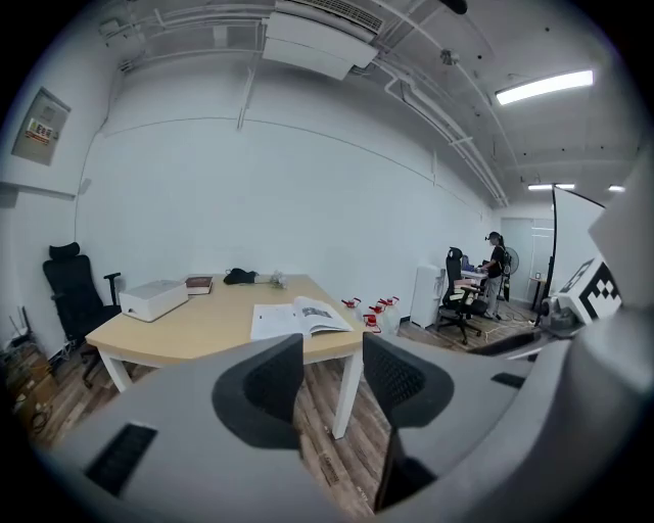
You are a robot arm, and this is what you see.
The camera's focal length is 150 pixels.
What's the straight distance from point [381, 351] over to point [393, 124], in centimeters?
260.2
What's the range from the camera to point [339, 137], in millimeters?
1348
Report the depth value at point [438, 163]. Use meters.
2.050
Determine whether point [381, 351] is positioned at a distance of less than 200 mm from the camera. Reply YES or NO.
YES
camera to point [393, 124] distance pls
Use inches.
63.5
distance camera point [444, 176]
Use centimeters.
212.2
